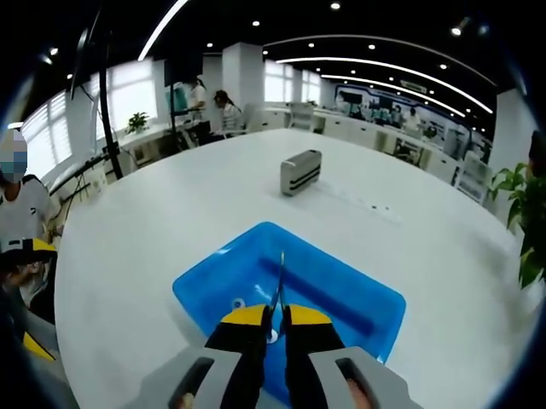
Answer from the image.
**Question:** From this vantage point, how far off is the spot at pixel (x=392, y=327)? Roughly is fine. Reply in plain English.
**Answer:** The spot at pixel (x=392, y=327) lies at roughly 10 centimeters from the camera.

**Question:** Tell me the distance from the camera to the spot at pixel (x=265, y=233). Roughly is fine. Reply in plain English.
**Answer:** In camera coordinates, the spot at pixel (x=265, y=233) has a depth of 19 centimeters.

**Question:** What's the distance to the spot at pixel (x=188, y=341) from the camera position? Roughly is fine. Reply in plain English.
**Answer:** In camera coordinates, the spot at pixel (x=188, y=341) has a depth of 13 centimeters.

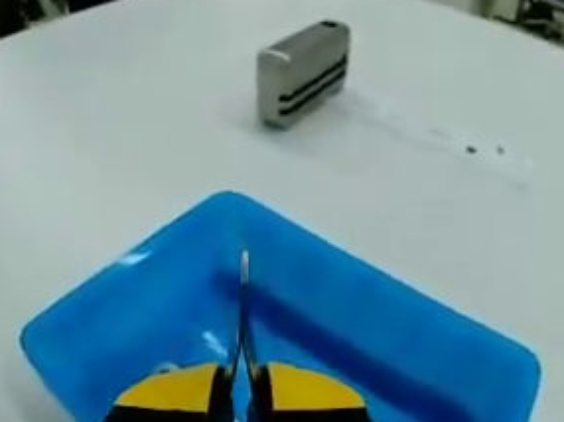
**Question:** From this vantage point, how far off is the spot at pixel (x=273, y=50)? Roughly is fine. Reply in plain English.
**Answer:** The spot at pixel (x=273, y=50) lies at roughly 31 centimeters from the camera.

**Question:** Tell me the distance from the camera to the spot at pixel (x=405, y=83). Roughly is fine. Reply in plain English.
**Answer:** In camera coordinates, the spot at pixel (x=405, y=83) has a depth of 44 centimeters.

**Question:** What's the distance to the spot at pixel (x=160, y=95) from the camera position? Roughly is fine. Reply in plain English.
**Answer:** In camera coordinates, the spot at pixel (x=160, y=95) has a depth of 38 centimeters.

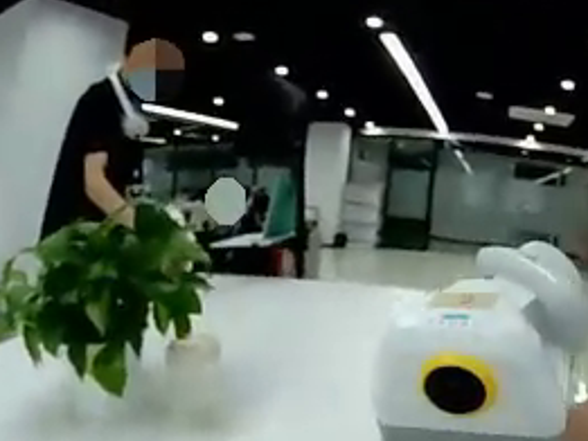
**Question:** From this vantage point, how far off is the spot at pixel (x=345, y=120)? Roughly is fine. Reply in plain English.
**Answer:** The spot at pixel (x=345, y=120) lies at roughly 585 centimeters from the camera.

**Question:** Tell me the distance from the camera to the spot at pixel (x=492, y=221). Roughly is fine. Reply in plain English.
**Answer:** In camera coordinates, the spot at pixel (x=492, y=221) has a depth of 527 centimeters.

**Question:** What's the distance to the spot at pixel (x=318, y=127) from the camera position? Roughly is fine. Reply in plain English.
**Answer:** In camera coordinates, the spot at pixel (x=318, y=127) has a depth of 591 centimeters.

